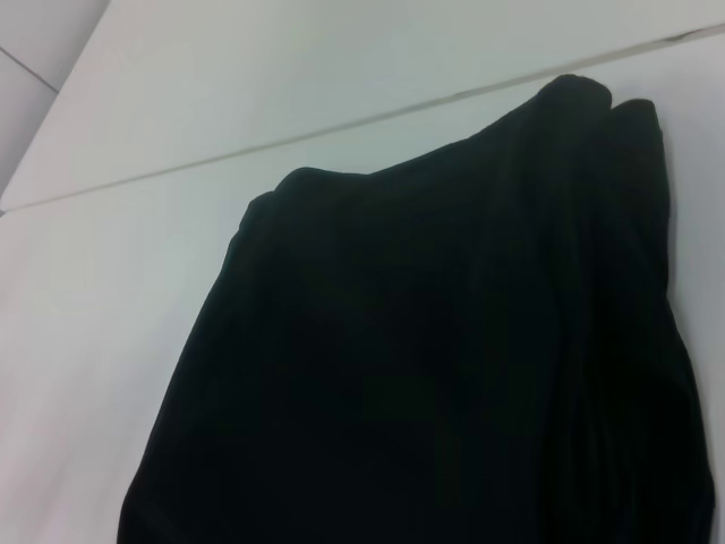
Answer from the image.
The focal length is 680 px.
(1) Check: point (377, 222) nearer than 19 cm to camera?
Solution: No.
